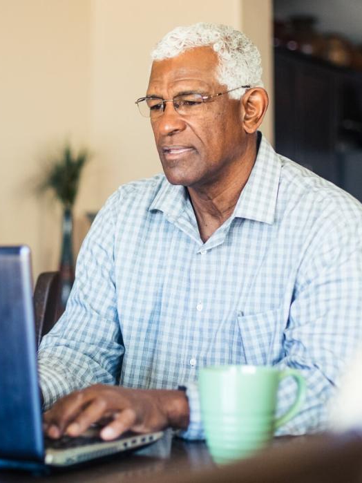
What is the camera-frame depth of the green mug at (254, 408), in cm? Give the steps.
Edge pixels: (198, 395), (305, 395)
True size parallel to the image plane: about 10.2 cm
Size in the image = 305 - 198 = 107 px
Focal length: about 910 px
Depth = focal length * true size / size in the image = 910 * 10.2 / 107 = 86.7 cm
